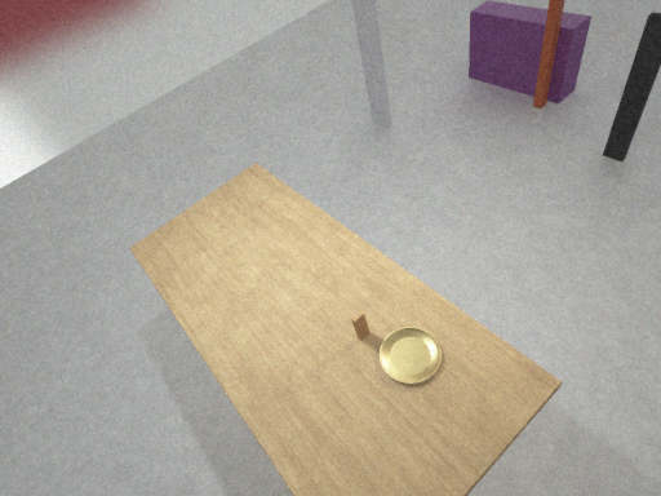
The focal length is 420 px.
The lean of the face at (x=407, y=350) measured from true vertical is 90°.
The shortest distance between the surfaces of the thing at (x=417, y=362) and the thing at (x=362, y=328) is 1.9 inches.
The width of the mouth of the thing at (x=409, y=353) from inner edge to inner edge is 5.8 inches.
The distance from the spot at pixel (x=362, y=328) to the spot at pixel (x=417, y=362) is 6.4 inches.
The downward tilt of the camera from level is 48°.
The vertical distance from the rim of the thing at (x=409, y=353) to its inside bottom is 0.4 inches.
